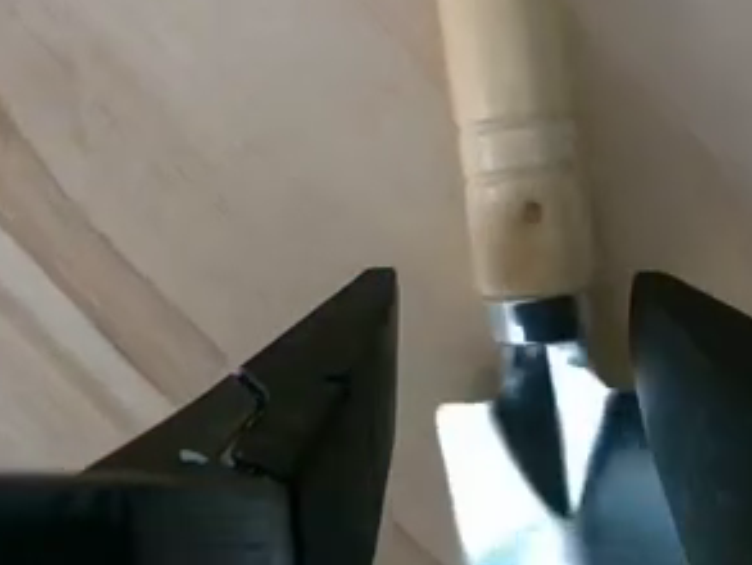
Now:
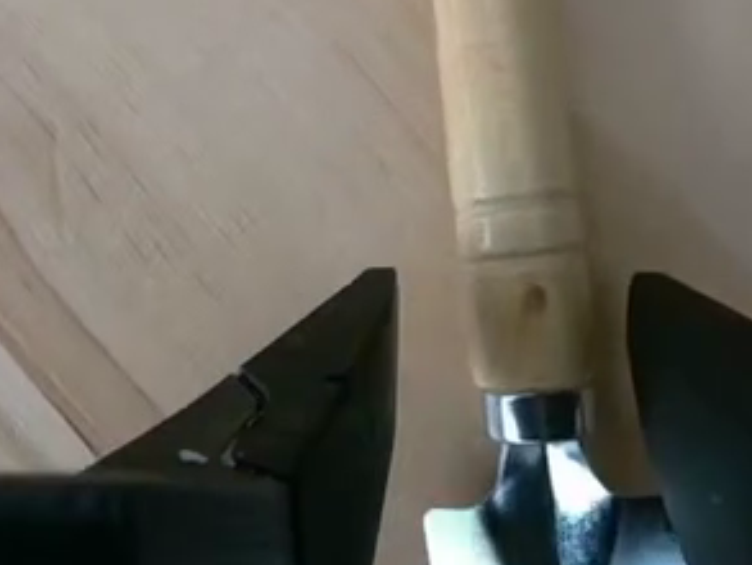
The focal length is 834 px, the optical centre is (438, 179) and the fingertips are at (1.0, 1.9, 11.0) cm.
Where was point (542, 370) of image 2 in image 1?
[541, 278]
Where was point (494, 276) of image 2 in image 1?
[494, 191]
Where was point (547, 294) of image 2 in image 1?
[544, 209]
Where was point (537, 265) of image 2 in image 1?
[534, 182]
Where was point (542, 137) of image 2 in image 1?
[538, 61]
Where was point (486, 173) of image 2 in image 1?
[485, 95]
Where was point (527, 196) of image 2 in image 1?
[524, 116]
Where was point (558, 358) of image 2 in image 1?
[555, 267]
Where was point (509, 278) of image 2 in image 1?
[508, 194]
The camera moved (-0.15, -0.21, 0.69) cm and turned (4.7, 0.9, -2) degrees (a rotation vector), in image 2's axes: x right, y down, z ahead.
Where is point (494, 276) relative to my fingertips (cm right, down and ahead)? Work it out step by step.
Same point in image 1: (494, 191)
Lens distortion: small
Corrected for the turn = (494, 191) rotated by (-4.7, -0.9, 2) degrees = (479, 261)
Shift in x = 479 - 494 = -15 px
Pixels from centre = 479 - 438 = 41 px
Depth = (focal length * move right - pixels from centre * move ahead) / shift = (834 * (-0.15) - 41 * 0.69) / (-15) = (-125.1 - 28.29) / (-15) = -153.39 / (-15) = 10.2 cm
Right of the camera = (x - centre x) * depth / focal length = (494 - 438) * 10.2 / 834 = 0.7 cm
Down from the camera = (y - centre y) * depth / focal length = (276 - 179) * 10.2 / 834 = 1.2 cm
From the fingertips = (right, down, depth) - fingertips = (0.7, 1.2, 10.2) - (1.0, 1.9, 11.0) = (-0.3, -0.7, -0.8) cm
Between the fingers? yes
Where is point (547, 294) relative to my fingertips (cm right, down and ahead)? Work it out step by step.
Same point in image 1: (544, 209)
Lens distortion: small
Corrected for the turn = (544, 209) rotated by (-4.7, -0.9, 2) degrees = (529, 281)
Shift in x = 529 - 547 = -18 px
Pixels from centre = 529 - 438 = 91 px
Depth = (focal length * move right - pixels from centre * move ahead) / shift = (834 * (-0.15) - 91 * 0.69) / (-18) = (-125.1 - 62.79) / (-18) = -187.89 / (-18) = 10.4 cm
Right of the camera = (x - centre x) * depth / focal length = (547 - 438) * 10.4 / 834 = 1.4 cm
Down from the camera = (y - centre y) * depth / focal length = (294 - 179) * 10.4 / 834 = 1.4 cm
From the fingertips = (right, down, depth) - fingertips = (1.4, 1.4, 10.4) - (1.0, 1.9, 11.0) = (0.4, -0.5, -0.6) cm
Between the fingers? yes
